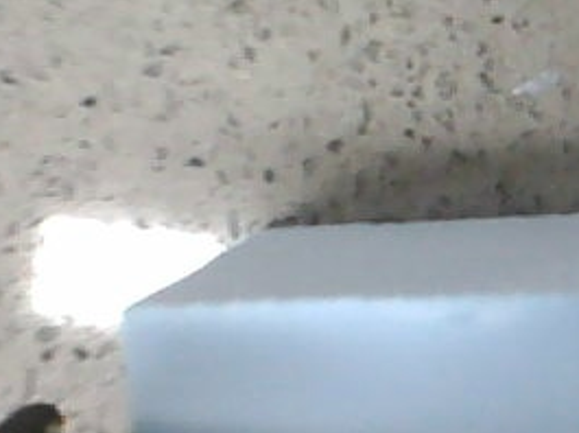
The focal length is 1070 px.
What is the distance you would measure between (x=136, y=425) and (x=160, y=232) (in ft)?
0.207

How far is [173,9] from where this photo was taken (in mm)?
168

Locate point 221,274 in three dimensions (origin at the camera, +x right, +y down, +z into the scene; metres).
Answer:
(-0.008, 0.007, 0.127)

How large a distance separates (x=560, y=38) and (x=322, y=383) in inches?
2.92

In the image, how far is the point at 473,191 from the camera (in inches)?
6.34

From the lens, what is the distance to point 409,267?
12.1cm

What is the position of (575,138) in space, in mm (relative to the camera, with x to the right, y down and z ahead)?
(43, -12, 157)

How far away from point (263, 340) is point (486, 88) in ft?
0.222

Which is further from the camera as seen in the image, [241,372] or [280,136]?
[280,136]

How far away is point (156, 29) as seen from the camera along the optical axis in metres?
0.169

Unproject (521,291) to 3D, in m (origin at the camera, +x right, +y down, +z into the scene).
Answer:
(0.023, 0.007, 0.104)

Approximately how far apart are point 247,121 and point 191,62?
0.042 ft

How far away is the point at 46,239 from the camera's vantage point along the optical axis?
6.98 inches

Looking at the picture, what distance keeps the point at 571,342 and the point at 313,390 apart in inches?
1.01

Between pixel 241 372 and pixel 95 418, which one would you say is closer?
pixel 241 372

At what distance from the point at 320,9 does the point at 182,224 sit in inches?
1.58

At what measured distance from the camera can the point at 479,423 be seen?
0.105 metres

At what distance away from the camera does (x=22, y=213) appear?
0.178 meters

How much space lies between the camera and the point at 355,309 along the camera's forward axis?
10.6 cm

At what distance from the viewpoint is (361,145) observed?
0.538 ft
